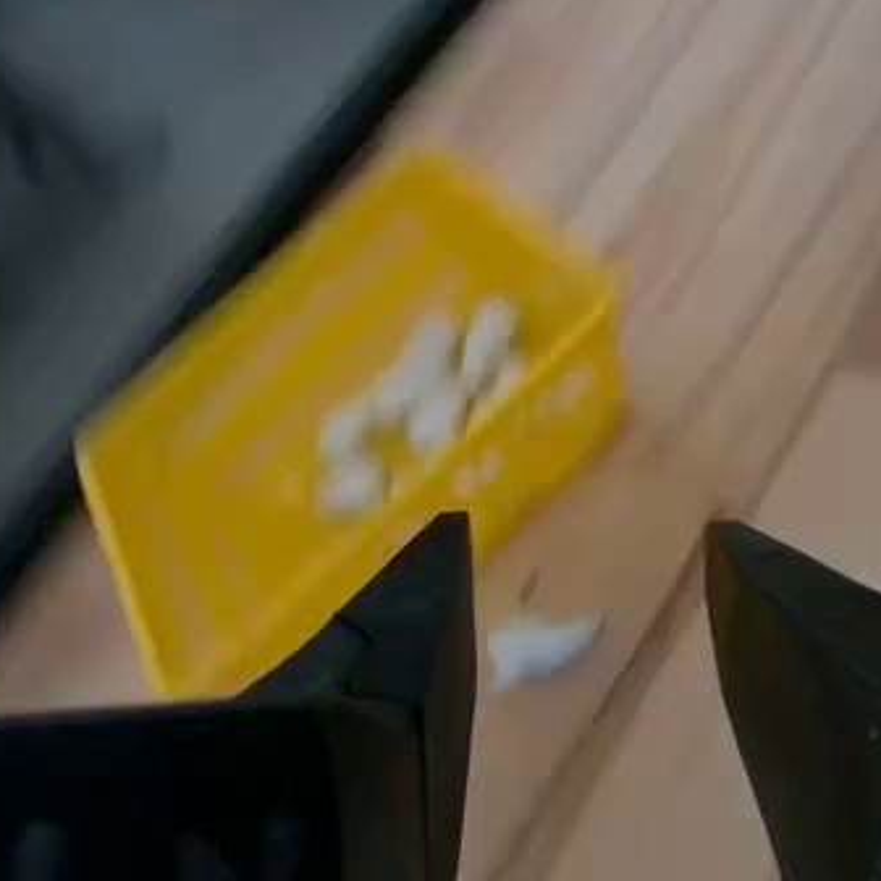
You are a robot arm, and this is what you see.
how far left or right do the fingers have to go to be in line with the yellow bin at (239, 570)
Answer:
left by 0.110 meters
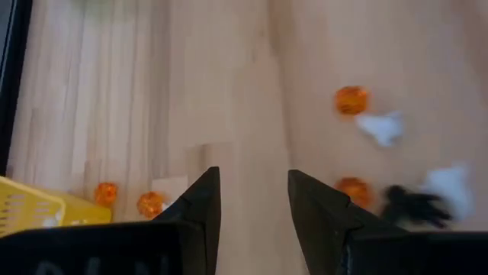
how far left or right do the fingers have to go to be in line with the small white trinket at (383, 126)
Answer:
right by 0.079 meters
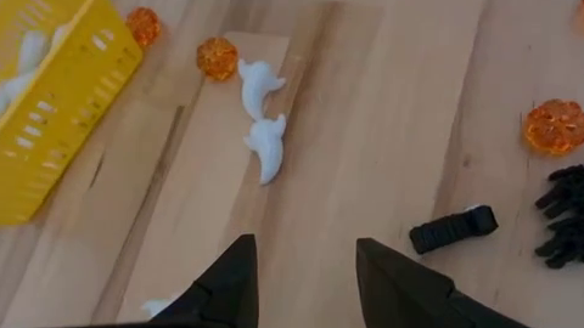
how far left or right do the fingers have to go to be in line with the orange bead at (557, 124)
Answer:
right by 0.099 meters
